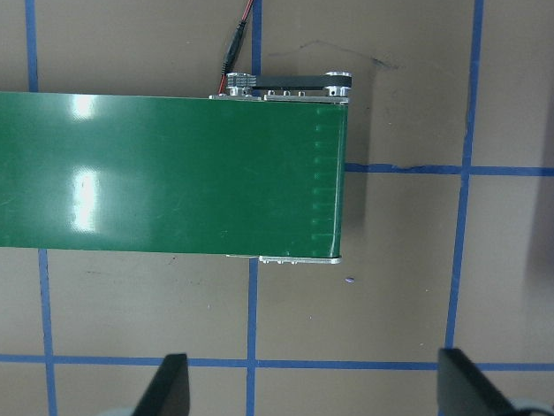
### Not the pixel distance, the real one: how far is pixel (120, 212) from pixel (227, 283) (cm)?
15.1

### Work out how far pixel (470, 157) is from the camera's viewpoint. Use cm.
45.7

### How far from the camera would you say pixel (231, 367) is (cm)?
49.7

